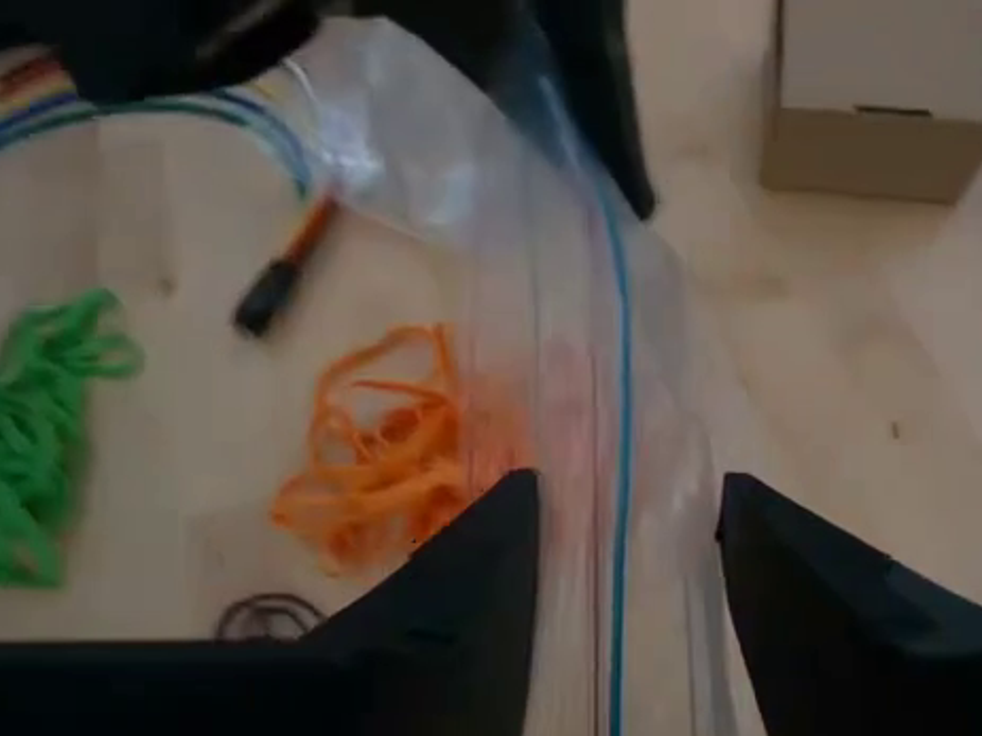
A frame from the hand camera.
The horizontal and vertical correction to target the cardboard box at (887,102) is 14.4cm right and 6.7cm up.
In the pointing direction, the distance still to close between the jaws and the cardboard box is 25.3cm.
